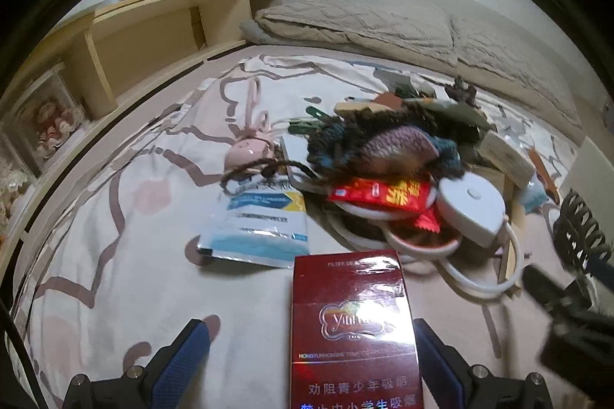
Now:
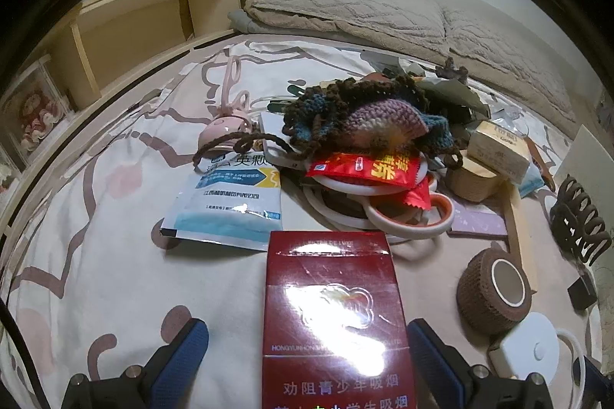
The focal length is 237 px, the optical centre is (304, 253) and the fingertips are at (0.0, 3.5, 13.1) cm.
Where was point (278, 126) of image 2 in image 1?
[301, 152]
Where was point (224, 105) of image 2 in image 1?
[248, 127]
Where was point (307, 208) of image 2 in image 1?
[330, 231]
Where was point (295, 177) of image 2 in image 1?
[318, 201]
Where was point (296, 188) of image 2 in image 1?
[319, 211]
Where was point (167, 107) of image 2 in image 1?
[189, 123]
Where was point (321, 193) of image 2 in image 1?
[342, 217]
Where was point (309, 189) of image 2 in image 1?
[331, 213]
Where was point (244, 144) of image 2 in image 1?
[270, 169]
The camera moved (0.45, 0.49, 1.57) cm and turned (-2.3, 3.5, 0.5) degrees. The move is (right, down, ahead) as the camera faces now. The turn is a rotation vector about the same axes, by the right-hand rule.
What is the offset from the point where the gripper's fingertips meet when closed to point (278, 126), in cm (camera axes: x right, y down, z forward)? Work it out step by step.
Same point in image 1: (301, 152)
Lens distortion: too large to triangulate
Depth by eye ≈ 16.4 cm
Right of the camera ≈ -2.0 cm
Down from the camera ≈ -9.9 cm
Offset = (right, down, depth) − fingertips = (-2.0, -9.9, 16.4) − (0.0, 3.5, 13.1) = (-2.0, -13.4, 3.3) cm
Between the fingers? no
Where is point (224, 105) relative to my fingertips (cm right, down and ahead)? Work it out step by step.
Same point in image 1: (248, 127)
Lens distortion: too large to triangulate
Depth by eye ≈ 16.0 cm
Right of the camera ≈ -6.6 cm
Down from the camera ≈ -12.4 cm
Offset = (right, down, depth) − fingertips = (-6.6, -12.4, 16.0) − (0.0, 3.5, 13.1) = (-6.6, -15.9, 2.9) cm
Between the fingers? no
